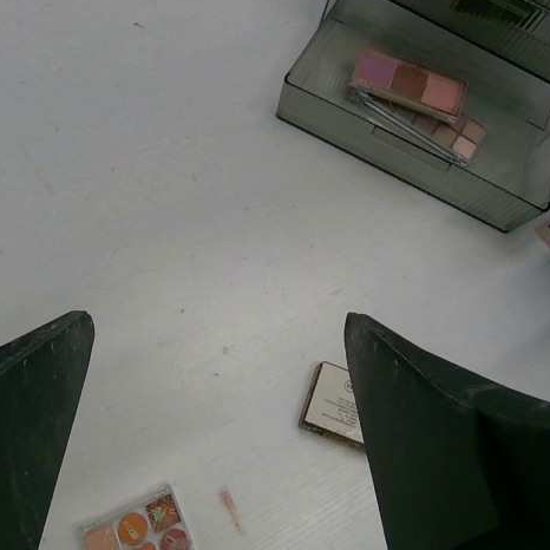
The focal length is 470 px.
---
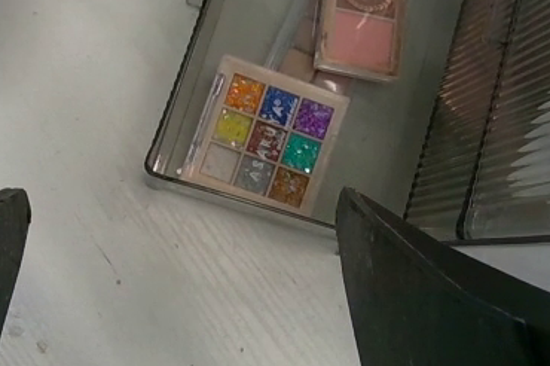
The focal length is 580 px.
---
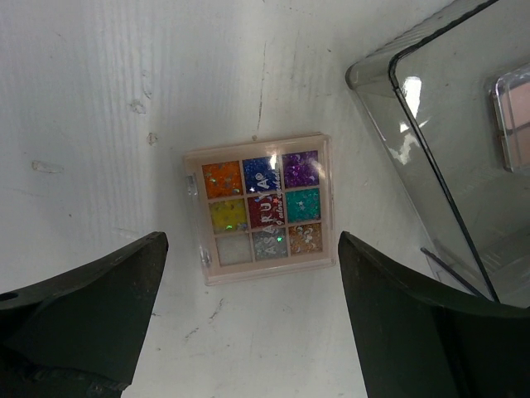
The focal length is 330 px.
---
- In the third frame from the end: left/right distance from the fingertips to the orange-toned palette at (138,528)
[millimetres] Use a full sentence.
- With respect to the gripper tips, the lateral displacement of the orange-toned palette at (138,528) is 56 mm to the left.
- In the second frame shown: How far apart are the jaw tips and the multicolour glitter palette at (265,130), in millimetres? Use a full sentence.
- Measured from the fingertips, the multicolour glitter palette at (265,130) is 160 mm away.
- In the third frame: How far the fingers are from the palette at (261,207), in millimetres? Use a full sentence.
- The Euclidean distance from the gripper fingertips to the palette at (261,207) is 21 mm.
